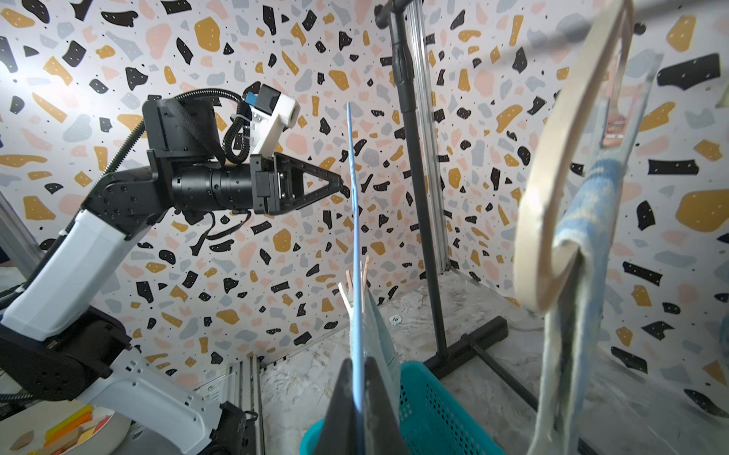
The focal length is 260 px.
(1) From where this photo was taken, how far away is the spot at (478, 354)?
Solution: 59.4 cm
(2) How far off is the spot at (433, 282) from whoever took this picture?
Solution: 52.1 cm
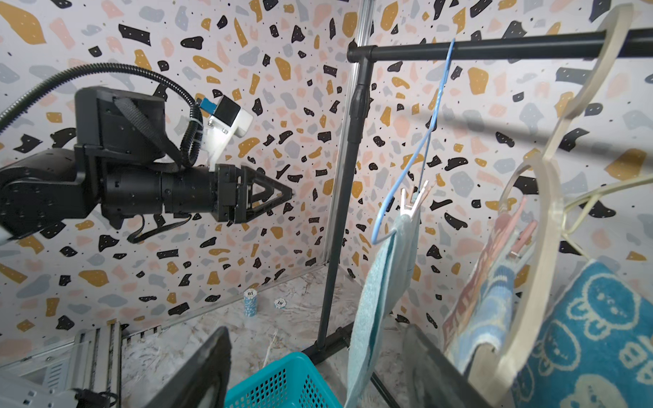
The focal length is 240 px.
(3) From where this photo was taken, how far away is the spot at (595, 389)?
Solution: 25.9 cm
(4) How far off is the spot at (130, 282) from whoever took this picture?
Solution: 63.5 cm
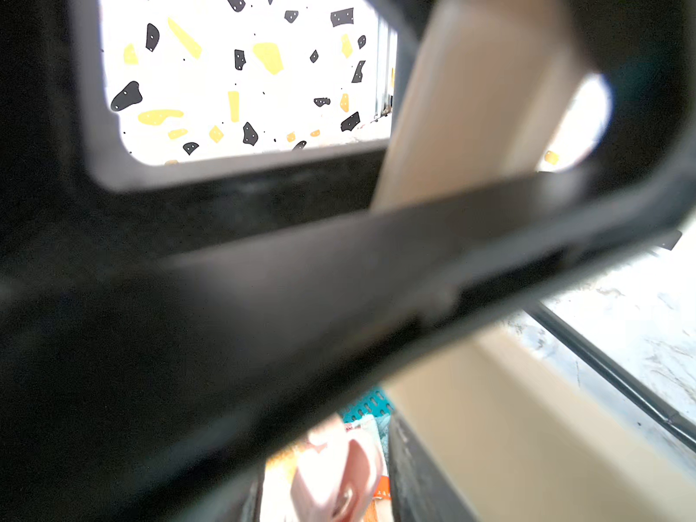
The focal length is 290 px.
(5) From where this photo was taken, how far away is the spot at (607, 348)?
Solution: 35.5 cm
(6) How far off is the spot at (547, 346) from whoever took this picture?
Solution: 35.9 cm
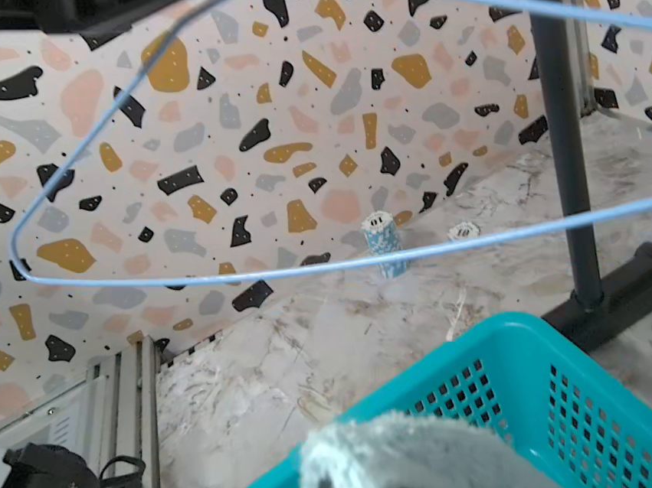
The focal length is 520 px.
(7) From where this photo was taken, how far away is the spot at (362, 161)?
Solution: 73.1 cm
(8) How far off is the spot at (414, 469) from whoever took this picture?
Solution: 8.1 cm
